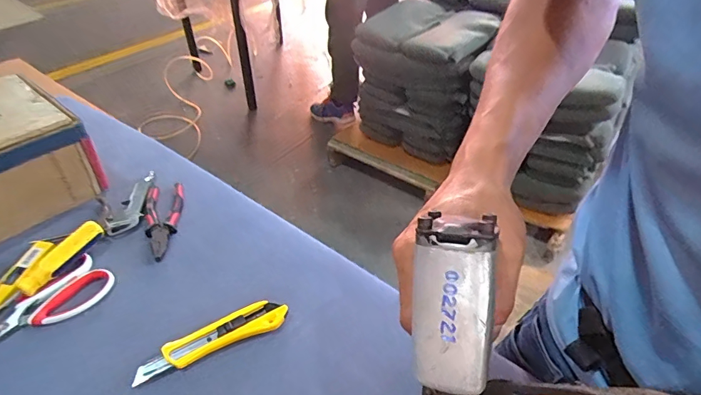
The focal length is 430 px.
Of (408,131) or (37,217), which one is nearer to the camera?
(37,217)

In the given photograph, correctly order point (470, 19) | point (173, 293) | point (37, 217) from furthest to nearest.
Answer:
point (470, 19) → point (37, 217) → point (173, 293)

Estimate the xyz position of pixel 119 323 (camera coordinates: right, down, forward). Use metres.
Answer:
(-0.273, 0.148, 0.501)

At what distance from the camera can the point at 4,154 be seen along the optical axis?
543mm

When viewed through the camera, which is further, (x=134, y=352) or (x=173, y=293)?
(x=173, y=293)

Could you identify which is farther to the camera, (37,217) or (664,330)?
(37,217)

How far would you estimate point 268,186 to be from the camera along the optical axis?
2013 millimetres

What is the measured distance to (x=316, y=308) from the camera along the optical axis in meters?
0.540

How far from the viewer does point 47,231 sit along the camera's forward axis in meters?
0.608

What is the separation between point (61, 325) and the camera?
49.5 centimetres

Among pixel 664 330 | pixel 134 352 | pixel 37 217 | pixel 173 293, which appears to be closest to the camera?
pixel 664 330

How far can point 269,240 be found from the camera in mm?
612

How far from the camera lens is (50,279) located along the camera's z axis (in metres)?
0.526

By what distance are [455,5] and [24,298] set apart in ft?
5.779

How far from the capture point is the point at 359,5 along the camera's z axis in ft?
6.585

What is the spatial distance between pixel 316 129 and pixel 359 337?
1758 millimetres

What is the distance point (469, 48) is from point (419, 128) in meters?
0.340

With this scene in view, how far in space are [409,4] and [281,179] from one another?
0.954m

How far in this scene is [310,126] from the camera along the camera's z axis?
2256 mm

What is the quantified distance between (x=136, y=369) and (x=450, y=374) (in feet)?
1.257

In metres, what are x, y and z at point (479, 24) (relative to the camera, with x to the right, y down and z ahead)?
(0.492, -0.663, 1.641)

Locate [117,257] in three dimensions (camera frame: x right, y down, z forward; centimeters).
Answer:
(-31.4, 8.1, 57.4)

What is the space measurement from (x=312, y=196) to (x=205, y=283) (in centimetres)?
128.7
